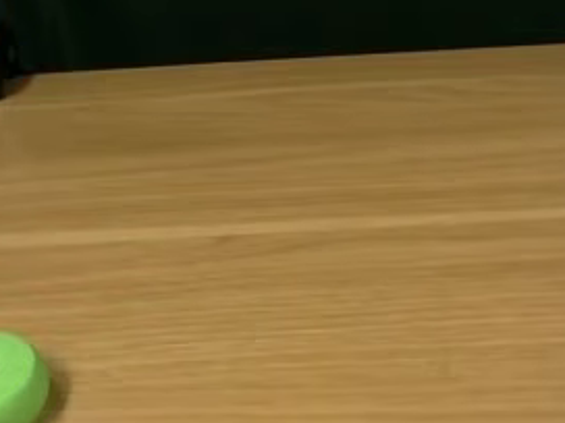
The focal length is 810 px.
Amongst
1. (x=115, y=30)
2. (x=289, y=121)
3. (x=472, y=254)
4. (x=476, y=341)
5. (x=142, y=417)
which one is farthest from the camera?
(x=115, y=30)

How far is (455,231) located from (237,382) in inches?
5.83

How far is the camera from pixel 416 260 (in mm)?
396

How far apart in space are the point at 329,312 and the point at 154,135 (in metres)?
0.207

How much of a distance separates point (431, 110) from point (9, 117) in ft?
0.948

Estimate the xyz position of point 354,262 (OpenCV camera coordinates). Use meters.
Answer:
(0.034, 0.025, 0.396)

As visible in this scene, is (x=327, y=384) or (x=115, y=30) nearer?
(x=327, y=384)

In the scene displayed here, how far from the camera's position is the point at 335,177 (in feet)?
1.523

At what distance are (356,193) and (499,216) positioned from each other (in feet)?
0.253

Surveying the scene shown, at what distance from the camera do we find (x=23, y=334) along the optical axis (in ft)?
1.178

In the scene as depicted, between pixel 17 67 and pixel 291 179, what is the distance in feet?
0.977

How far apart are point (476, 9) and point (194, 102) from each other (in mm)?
297

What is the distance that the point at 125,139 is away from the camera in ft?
1.696

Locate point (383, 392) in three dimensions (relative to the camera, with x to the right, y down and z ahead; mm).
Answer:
(39, 71, 322)

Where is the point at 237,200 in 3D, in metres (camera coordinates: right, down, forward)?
(-0.025, -0.007, 0.448)

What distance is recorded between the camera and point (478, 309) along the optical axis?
36.2cm

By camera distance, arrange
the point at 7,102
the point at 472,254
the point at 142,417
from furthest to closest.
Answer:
1. the point at 7,102
2. the point at 472,254
3. the point at 142,417

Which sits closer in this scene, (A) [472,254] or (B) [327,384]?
(B) [327,384]

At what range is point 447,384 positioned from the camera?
324mm

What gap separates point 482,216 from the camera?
1.391 feet

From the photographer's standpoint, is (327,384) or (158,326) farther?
(158,326)

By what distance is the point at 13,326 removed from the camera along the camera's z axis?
364mm

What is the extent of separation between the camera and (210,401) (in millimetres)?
321
